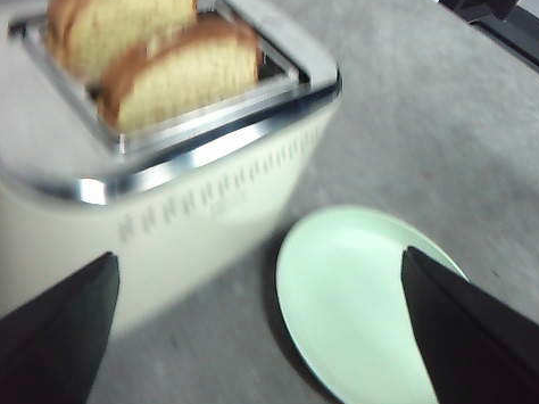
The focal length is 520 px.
the toaster at (118,174) lateral side	Left.
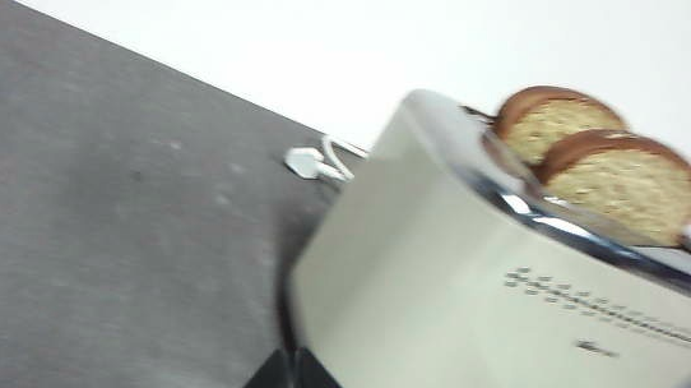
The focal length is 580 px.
the bread at (622,184) lateral side	Right.
